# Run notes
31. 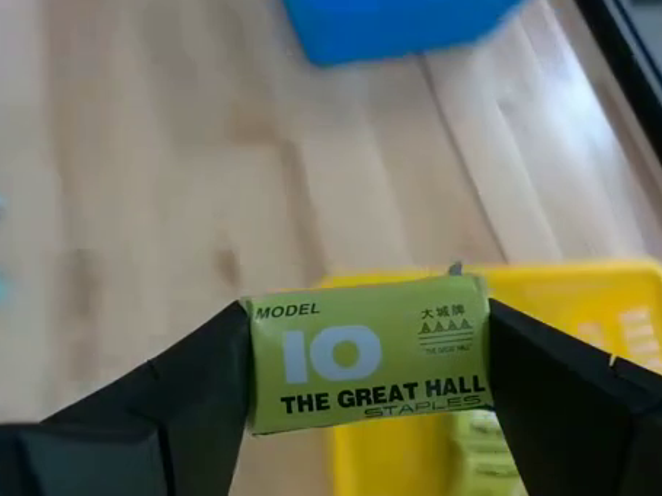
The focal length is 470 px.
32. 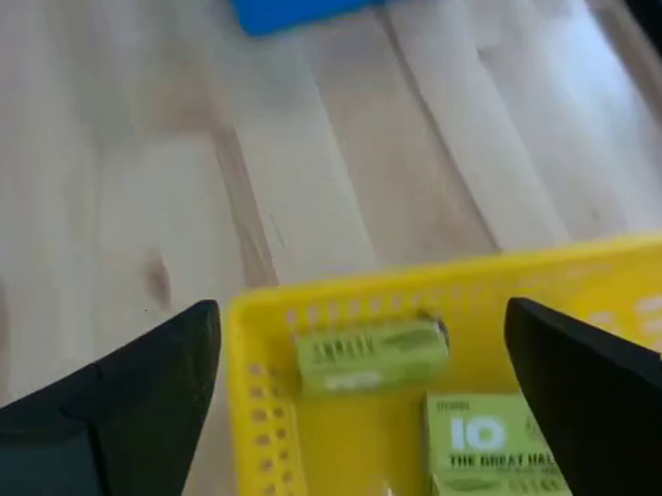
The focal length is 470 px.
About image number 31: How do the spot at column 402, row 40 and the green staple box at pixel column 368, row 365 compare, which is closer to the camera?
The green staple box at pixel column 368, row 365 is closer to the camera.
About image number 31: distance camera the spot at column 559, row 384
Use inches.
The camera is 2.9 inches from the spot at column 559, row 384.
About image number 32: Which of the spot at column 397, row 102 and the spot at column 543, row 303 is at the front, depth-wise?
The spot at column 543, row 303, I think.
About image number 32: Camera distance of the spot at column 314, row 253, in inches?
Roughly 8.1 inches.
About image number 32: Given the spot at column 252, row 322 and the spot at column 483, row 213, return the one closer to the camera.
I'd say the spot at column 252, row 322.
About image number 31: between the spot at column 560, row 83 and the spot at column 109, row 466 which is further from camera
Farther: the spot at column 560, row 83
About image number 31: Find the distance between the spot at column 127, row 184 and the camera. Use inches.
It's about 9.3 inches away.
